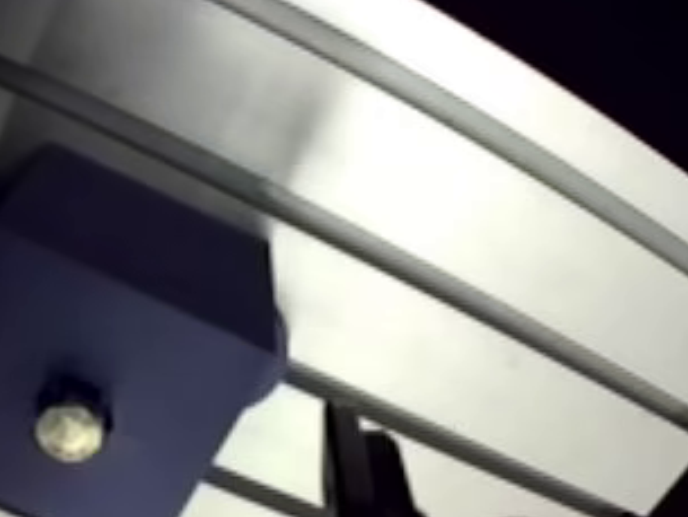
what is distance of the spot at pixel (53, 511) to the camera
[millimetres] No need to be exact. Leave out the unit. 214
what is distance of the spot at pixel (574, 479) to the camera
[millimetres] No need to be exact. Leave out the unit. 314
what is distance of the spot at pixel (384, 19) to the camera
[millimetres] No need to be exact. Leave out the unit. 243
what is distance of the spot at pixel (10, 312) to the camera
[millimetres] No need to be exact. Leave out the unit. 192
